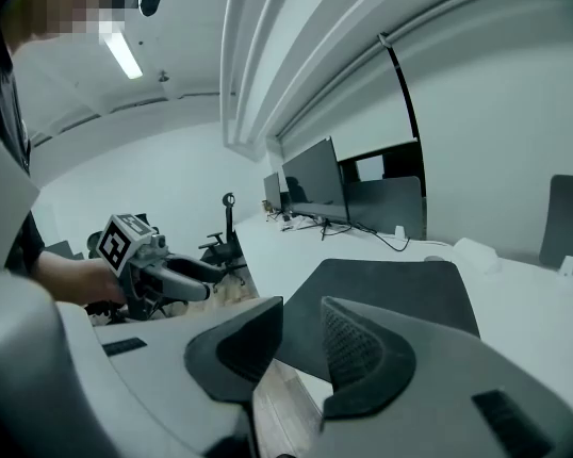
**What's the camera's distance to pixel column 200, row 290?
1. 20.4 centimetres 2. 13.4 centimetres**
1. 20.4 centimetres

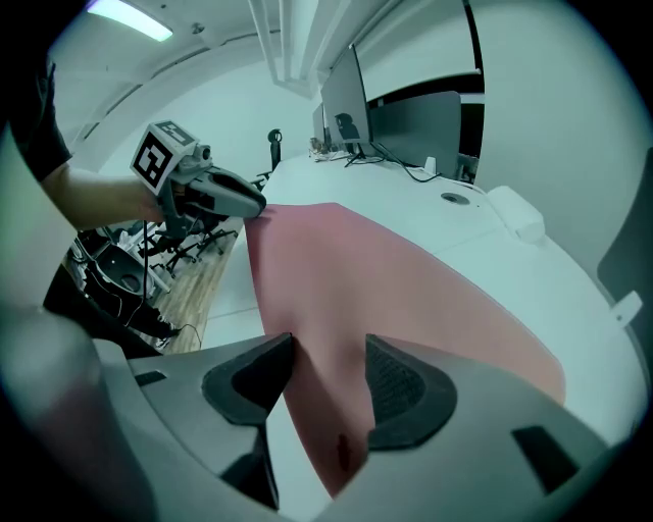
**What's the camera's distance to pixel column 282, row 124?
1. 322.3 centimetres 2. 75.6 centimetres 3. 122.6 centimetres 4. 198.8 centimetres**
4. 198.8 centimetres

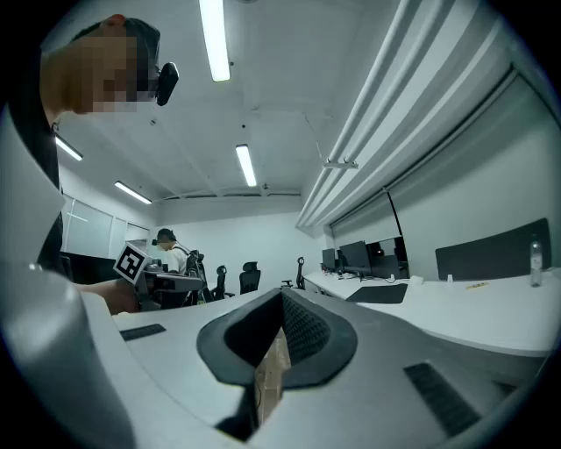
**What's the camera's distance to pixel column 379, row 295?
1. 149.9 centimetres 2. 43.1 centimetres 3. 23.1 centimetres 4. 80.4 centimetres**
4. 80.4 centimetres

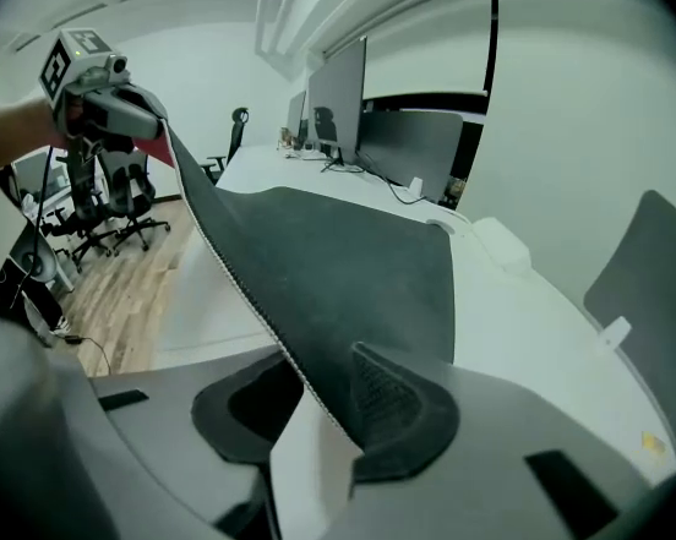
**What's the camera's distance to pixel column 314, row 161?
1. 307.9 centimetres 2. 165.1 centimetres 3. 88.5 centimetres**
3. 88.5 centimetres

